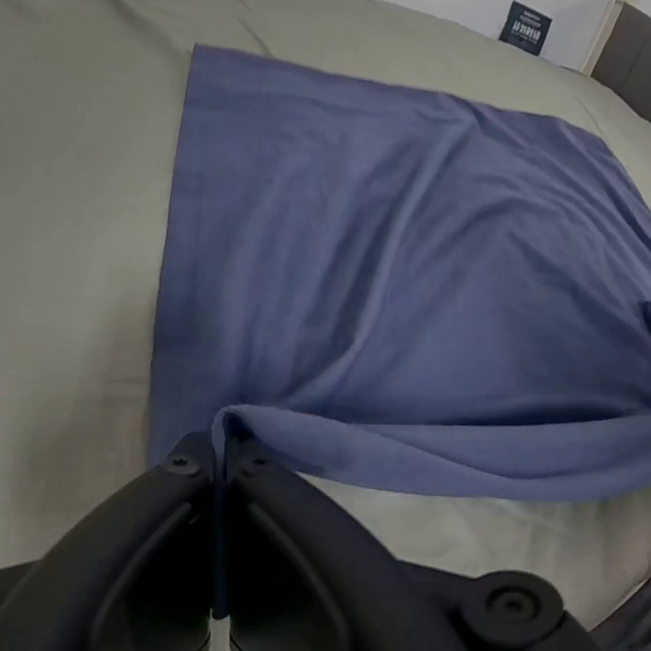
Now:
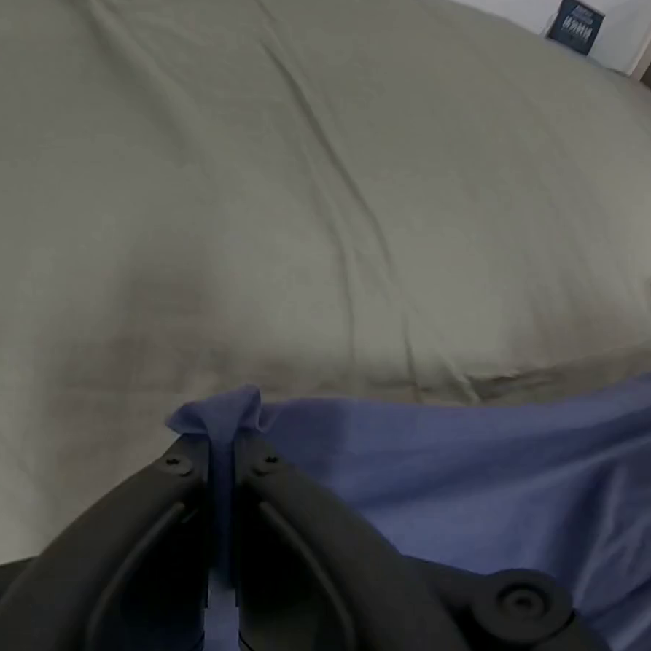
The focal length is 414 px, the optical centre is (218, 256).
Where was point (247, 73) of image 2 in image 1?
[231, 34]
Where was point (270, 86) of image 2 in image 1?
[247, 41]
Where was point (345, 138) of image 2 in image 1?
[298, 68]
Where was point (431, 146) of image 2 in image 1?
[363, 78]
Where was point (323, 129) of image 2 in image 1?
[282, 63]
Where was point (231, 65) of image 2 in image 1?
[219, 30]
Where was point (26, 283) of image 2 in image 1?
[84, 119]
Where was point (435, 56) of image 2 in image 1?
[379, 36]
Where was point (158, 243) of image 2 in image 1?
[171, 104]
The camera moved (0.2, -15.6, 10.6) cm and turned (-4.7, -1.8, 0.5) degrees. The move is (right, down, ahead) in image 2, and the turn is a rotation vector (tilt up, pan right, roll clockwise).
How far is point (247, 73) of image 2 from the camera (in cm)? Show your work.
Match in image 1: (231, 34)
Lens distortion: too large to triangulate
Depth ≈ 34.9 cm
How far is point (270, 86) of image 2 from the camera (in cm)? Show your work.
Match in image 1: (247, 41)
Lens distortion: too large to triangulate
Depth ≈ 34.0 cm
